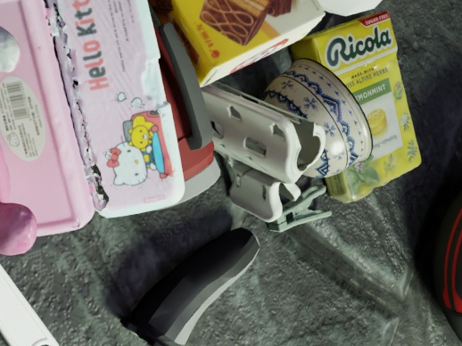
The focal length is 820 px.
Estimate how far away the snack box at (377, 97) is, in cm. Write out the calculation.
Edges: (338, 24), (381, 186)
Real size ≈ 17.7 cm
Apparent size = √((381 − 338)² + (186 − 24)²) = 168 px
Distance from the camera = focal length × real size / apparent size = 820 × 17.7 / 168 = 86.4 cm
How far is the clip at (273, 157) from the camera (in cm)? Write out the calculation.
Edges: (201, 88), (329, 214)
Real size ≈ 16.3 cm
Apparent size = √((329 − 201)² + (214 − 88)²) = 180 px
Distance from the camera = focal length × real size / apparent size = 820 × 16.3 / 180 = 74.3 cm
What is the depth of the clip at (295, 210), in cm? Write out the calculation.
Edges: (270, 230), (330, 211)
Real size ≈ 6.3 cm
Apparent size = √((330 − 270)² + (230 − 211)²) = 63 px
Distance from the camera = focal length × real size / apparent size = 820 × 6.3 / 63 = 82.0 cm
